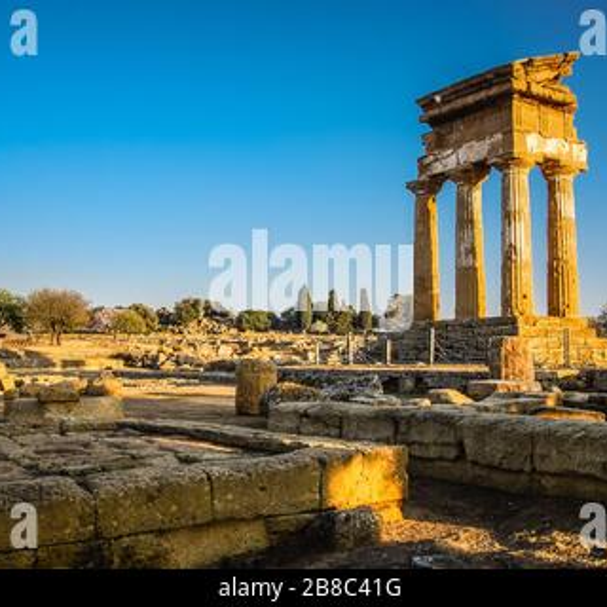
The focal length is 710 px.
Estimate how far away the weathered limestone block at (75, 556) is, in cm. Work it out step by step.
Edges: (35, 555), (107, 555)
Actual size ≈ 36.4 cm
Size in the image = 107 - 35 = 72 px
Distance = focal length · actual size / size in the image = 710 · 36.4 / 72 = 358.9 cm
